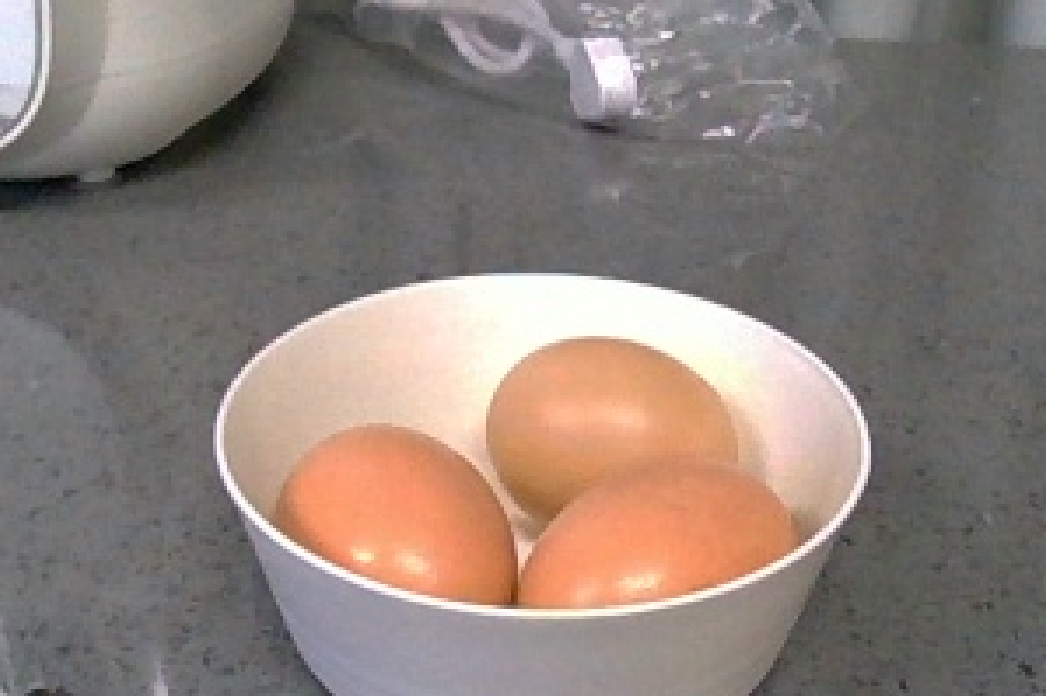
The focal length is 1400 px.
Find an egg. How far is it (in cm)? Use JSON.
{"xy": [386, 501], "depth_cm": 24.2}
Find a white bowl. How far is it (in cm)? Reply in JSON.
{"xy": [502, 687], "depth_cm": 21.9}
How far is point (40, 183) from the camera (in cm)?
47.5
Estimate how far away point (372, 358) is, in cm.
29.1
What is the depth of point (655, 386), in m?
0.276
